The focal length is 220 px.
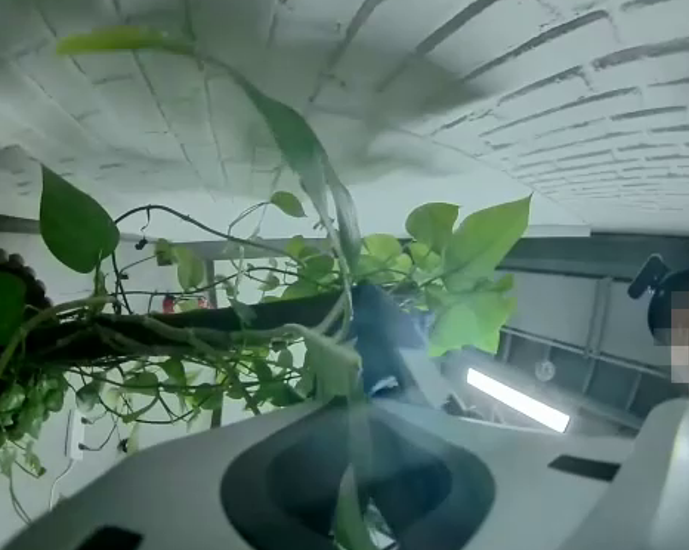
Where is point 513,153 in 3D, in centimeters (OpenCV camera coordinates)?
(32.8, -24.2, 34.4)

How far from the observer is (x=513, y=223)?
0.298 metres

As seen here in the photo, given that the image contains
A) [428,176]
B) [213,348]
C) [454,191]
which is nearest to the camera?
[213,348]

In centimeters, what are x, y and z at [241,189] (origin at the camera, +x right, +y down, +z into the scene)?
(-31.0, -25.8, 62.3)

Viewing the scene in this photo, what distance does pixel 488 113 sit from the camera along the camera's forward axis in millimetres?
240

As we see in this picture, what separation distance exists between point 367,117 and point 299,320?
0.401 metres

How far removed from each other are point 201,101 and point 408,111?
0.272m

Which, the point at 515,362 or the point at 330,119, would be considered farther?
the point at 515,362

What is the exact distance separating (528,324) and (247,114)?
2.512m

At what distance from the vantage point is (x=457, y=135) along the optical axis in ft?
1.034

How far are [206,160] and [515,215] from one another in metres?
0.576

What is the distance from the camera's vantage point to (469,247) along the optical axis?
35.1cm

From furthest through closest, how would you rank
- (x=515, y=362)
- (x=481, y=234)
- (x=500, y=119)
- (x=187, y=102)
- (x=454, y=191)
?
(x=515, y=362) > (x=454, y=191) > (x=481, y=234) > (x=500, y=119) > (x=187, y=102)

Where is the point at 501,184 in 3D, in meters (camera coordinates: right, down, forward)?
(0.447, -0.264, 0.535)

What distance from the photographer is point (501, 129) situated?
0.274 m

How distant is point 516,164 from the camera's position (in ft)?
1.292

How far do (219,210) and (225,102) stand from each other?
0.755 meters

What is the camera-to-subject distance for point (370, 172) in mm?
508

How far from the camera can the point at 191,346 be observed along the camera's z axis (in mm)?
377

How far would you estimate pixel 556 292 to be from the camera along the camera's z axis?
4.962 ft

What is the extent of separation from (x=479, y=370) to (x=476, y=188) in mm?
2648

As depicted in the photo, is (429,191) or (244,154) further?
(429,191)
